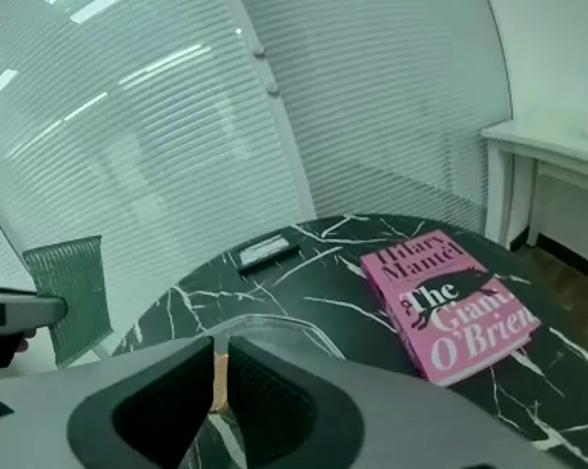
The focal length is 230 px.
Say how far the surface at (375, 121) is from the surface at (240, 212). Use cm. approximately 49.6 cm
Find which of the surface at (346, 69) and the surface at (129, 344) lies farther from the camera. the surface at (346, 69)
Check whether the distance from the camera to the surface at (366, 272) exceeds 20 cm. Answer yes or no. yes
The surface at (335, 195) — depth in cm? approximately 73.6 cm
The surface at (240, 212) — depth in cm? approximately 65.9 cm
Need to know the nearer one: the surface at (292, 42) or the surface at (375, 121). the surface at (292, 42)
